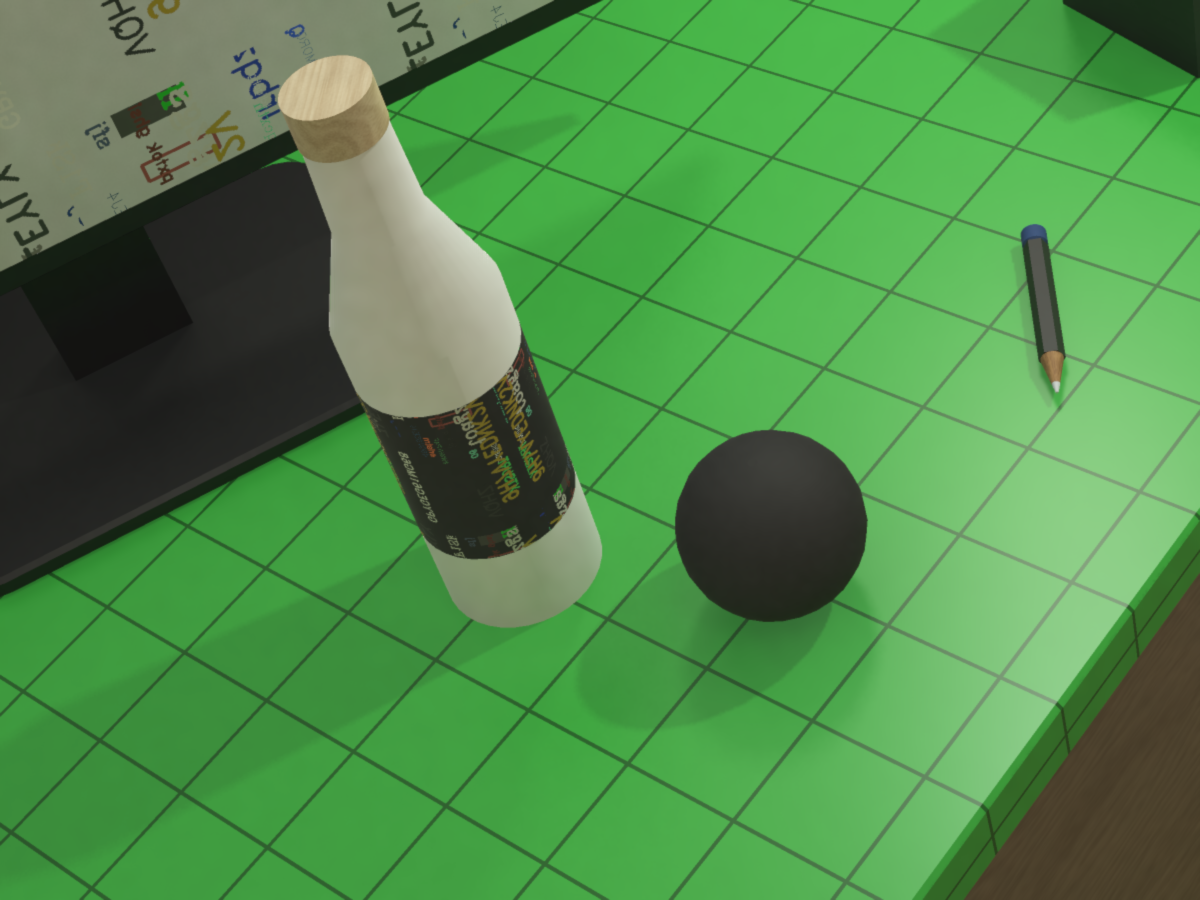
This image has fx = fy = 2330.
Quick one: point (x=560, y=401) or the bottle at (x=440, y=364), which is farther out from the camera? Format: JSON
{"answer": "point (x=560, y=401)"}

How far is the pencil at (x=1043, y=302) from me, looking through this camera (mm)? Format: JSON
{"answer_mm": 882}

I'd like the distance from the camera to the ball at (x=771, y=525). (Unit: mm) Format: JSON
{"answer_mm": 776}

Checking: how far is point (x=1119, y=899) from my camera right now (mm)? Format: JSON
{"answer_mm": 1678}

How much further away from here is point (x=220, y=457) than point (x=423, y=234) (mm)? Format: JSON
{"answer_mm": 197}

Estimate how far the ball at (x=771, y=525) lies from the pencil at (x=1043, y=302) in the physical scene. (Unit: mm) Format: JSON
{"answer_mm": 174}

